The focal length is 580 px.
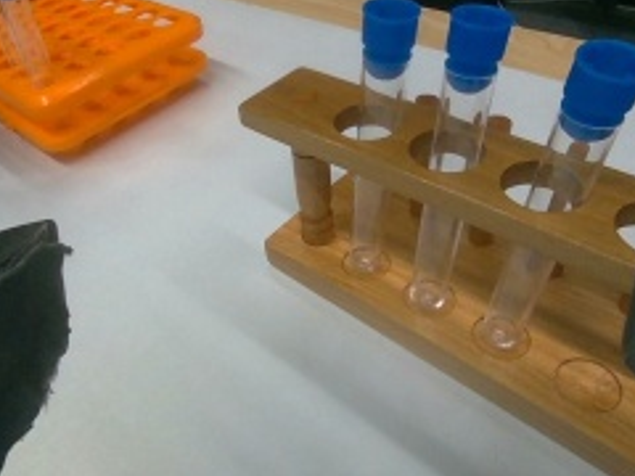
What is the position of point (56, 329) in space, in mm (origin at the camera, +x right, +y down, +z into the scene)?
(-37, 13, 80)

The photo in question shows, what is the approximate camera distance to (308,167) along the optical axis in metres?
0.22

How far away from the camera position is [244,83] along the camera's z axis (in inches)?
15.27

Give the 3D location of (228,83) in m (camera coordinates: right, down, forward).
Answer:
(-0.062, -0.107, 0.390)

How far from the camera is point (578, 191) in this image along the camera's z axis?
0.490 ft

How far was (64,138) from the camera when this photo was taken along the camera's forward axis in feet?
1.05

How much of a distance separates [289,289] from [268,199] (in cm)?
6.3

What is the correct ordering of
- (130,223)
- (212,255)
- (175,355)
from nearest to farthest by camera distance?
(175,355)
(212,255)
(130,223)

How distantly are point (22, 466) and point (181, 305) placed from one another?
0.09 meters

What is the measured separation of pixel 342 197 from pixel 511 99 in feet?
0.46

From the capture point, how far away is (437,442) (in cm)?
20.0

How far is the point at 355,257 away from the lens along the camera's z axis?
0.771 feet

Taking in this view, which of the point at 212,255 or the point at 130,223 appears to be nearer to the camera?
the point at 212,255

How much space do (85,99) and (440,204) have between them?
236 mm

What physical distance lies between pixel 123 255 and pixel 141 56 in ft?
0.42

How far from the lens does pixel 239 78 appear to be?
0.39 metres

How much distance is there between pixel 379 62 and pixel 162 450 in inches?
5.95

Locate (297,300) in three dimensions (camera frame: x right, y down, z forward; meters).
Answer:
(-0.009, 0.026, 0.249)

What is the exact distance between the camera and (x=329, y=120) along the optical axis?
0.19 m

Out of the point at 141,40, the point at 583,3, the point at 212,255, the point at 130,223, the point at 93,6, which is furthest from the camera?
the point at 583,3

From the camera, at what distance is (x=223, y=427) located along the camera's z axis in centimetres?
20.9

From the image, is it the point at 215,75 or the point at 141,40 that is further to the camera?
the point at 215,75

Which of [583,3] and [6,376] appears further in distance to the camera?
[583,3]
